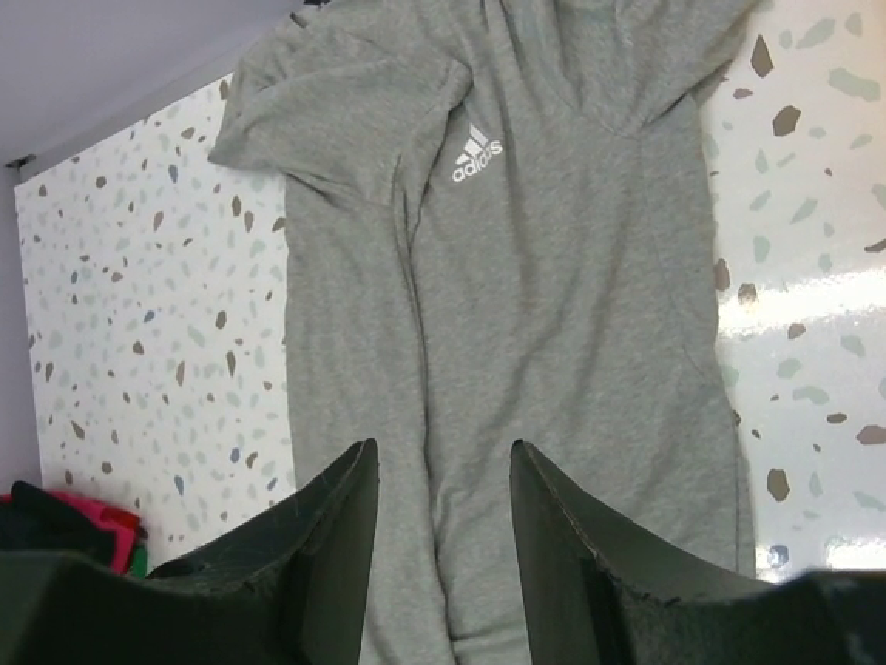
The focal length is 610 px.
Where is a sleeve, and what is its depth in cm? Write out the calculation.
Pixel: (328, 107)
Endpoints: (319, 188), (363, 37)
Apparent size = √((363 - 319)² + (188 - 37)²) = 157 px
Real size ≈ 13.1 cm
Distance from the camera = focal length · real size / apparent size = 610 · 13.1 / 157 = 50.9 cm
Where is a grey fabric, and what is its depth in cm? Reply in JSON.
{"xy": [505, 292], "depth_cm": 45.9}
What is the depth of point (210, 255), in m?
0.610
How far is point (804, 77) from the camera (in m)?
0.372
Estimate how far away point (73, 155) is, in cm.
71.9
